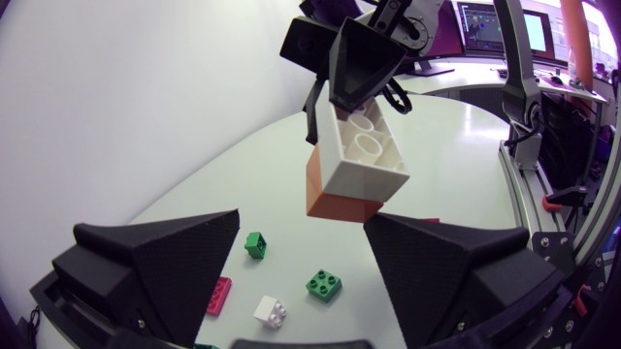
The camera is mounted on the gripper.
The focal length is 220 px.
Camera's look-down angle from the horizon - 31°
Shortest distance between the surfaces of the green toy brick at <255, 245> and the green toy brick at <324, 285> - 10 cm
